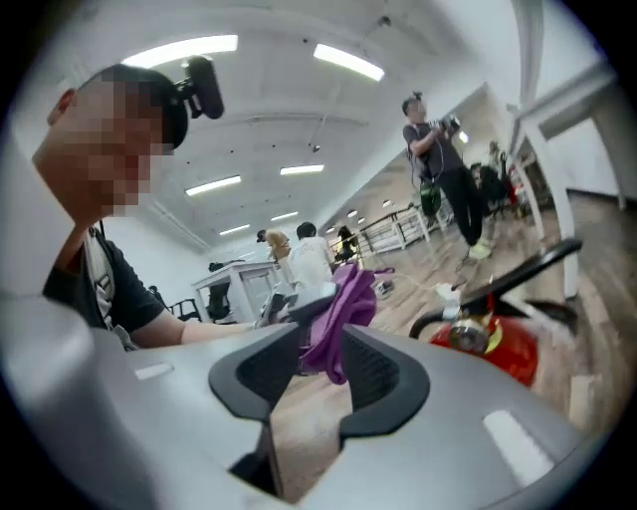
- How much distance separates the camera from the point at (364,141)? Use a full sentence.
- From the look of it, the point at (364,141) is 3.53 m from the camera.
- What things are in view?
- There are gripper jaws, a purple cloth, a red fire extinguisher, several people, white tables, chairs and ceiling lights.
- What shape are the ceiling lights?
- Long, thin rectangles
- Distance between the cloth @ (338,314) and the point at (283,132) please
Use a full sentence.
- In the real scene, the cloth @ (338,314) and the point at (283,132) are separated by 4.08 m, point to point.
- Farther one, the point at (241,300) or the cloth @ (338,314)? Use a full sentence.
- Of the two, the point at (241,300) and the cloth @ (338,314), the farther is the point at (241,300).
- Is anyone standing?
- Yes, one person on the right
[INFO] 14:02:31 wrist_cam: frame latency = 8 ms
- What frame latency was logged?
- The logged frame latency was 8 ms.
